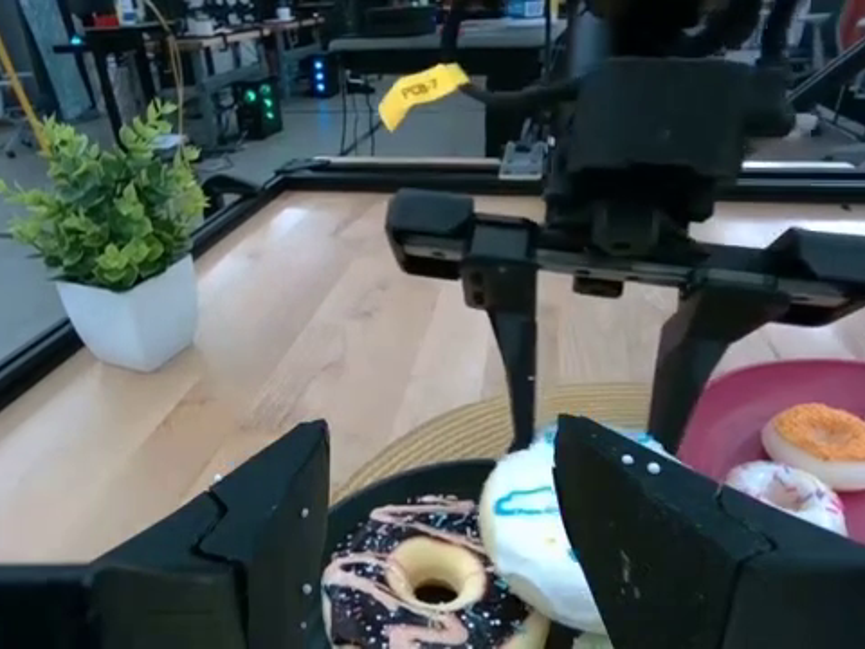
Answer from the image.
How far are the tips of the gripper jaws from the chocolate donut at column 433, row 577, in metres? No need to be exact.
Looks like 0.14m.

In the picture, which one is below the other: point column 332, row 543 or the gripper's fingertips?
Point column 332, row 543 appears below the gripper's fingertips in the picture.

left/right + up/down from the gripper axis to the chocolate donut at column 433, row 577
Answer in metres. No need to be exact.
Move 0.01m to the right and 0.11m down.

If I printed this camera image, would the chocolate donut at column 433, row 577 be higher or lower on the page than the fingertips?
The chocolate donut at column 433, row 577 is lower in the camera image.

